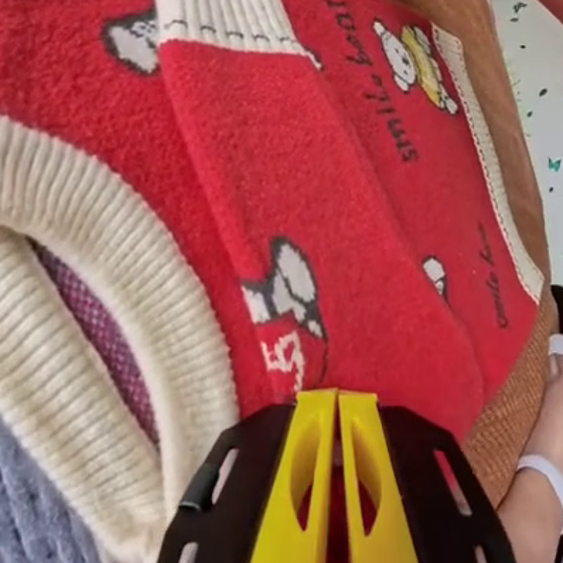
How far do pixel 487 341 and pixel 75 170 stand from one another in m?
0.516

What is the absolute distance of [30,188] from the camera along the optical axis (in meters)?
0.174

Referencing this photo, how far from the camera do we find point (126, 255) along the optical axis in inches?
8.42

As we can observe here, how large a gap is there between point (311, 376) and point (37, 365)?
0.173m

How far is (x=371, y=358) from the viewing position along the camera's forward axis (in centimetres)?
31.8

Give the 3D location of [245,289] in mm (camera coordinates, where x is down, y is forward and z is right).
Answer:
(4, 255, -23)

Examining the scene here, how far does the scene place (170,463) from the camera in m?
0.196

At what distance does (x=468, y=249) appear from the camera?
1.729ft

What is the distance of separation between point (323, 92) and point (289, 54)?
46mm

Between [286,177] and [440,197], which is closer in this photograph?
[286,177]

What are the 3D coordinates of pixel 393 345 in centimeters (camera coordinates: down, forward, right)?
(5.4, 33.6, 9.8)

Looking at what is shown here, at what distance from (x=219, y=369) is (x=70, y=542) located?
0.135 m

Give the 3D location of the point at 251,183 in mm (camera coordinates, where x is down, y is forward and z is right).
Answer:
(-68, 279, -22)

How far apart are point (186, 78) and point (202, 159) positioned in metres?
0.059

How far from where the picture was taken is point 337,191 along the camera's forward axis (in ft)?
1.099

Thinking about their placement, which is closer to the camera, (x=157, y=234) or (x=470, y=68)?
(x=157, y=234)

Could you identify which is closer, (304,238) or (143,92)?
(143,92)

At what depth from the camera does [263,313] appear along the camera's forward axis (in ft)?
0.835

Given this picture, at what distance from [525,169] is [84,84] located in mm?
956

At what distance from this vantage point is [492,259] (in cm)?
57.3

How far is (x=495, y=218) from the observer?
24.49 inches

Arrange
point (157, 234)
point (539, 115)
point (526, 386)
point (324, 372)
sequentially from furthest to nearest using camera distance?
point (539, 115)
point (526, 386)
point (324, 372)
point (157, 234)

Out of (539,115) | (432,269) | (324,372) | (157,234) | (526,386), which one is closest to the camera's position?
(157,234)
